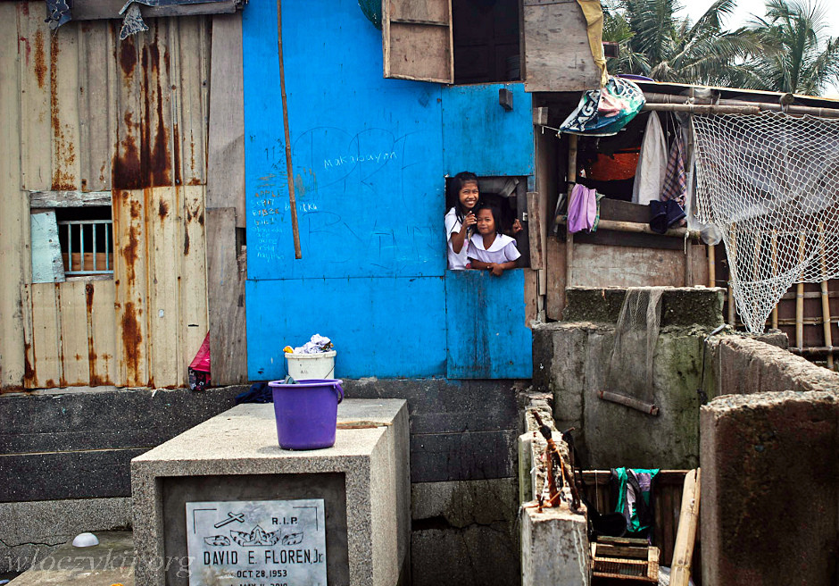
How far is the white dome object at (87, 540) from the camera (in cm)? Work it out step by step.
Edge pixels: (72, 543), (99, 540)
Actual size: about 24.9 cm
Size in pixels = sqrt((99 - 72)^2 + (543 - 540)^2) = 27 px
Focal length: about 760 px
Depth = focal length * actual size / size in pixels = 760 * 24.9 / 27 = 700.9 cm
